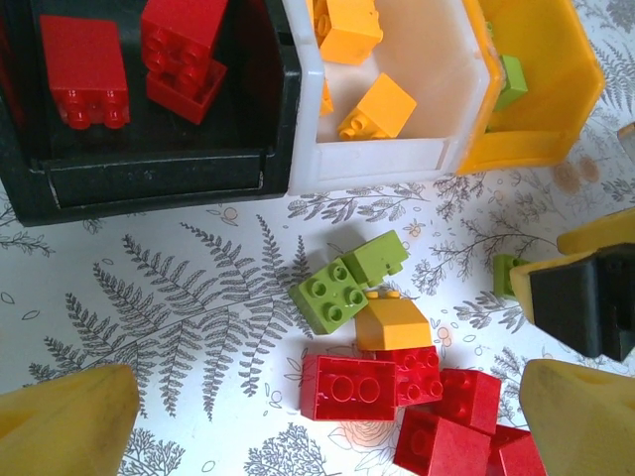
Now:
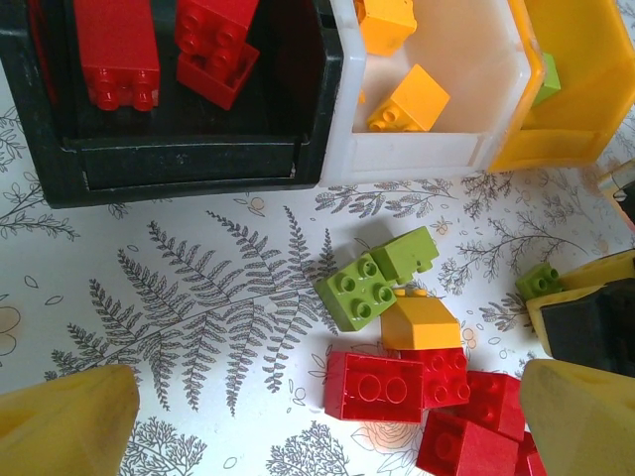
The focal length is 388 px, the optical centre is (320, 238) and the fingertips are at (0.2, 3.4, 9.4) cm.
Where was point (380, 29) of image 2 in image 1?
[347, 40]
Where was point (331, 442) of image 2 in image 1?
[308, 443]
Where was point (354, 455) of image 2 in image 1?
[331, 455]
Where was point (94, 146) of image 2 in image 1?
[63, 166]
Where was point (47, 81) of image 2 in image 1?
[13, 105]
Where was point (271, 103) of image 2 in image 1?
[240, 116]
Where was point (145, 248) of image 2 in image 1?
[120, 261]
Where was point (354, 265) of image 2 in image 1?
[325, 270]
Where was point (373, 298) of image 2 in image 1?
[344, 302]
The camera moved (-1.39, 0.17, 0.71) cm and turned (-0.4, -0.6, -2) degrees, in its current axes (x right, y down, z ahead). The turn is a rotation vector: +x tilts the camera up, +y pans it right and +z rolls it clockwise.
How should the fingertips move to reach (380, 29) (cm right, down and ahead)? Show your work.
In image 1: (347, 40)
Lens distortion: small
With the camera's turn undone = (347, 40) rotated by (0.4, 0.6, 2) degrees = (358, 38)
Shift in x = 358 − 380 = -22 px
Pixels from centre = 358 − 320 = 38 px
Depth = (focal length × move right − pixels from centre × move ahead) ÷ shift = (388 × (-1.39) − 38 × 0.71) ÷ (-22) = (-539.32 − 26.98) ÷ (-22) = -566.3 ÷ (-22) = 25.7 cm
Right of the camera ≈ 4.0 cm
Down from the camera ≈ -14.0 cm
Offset = (right, down, depth) − fingertips = (4.0, -14.0, 25.7) − (0.2, 3.4, 9.4) = (3.8, -17.4, 16.3) cm
Between the fingers? no
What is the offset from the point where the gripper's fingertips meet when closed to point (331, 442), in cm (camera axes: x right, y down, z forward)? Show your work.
In image 1: (308, 443)
Lens distortion: small
With the camera's turn undone = (308, 443) rotated by (0.4, 0.6, 2) degrees = (305, 439)
Shift in x = 305 − 331 = -26 px
Pixels from centre = 305 − 320 = -15 px
Depth = (focal length × move right − pixels from centre × move ahead) ÷ shift = (388 × (-1.39) − (-15) × 0.71) ÷ (-26) = (-539.32 − (-10.65)) ÷ (-26) = -528.67 ÷ (-26) = 20.3 cm
Right of the camera = (x − centre x) × depth ÷ focal length = (331 − 320) × 20.3 ÷ 388 = 0.6 cm
Down from the camera = (y − centre y) × depth ÷ focal length = (442 − 238) × 20.3 ÷ 388 = 10.7 cm
Offset = (right, down, depth) − fingertips = (0.6, 10.7, 20.3) − (0.2, 3.4, 9.4) = (0.4, 7.3, 10.9) cm
Between the fingers? no
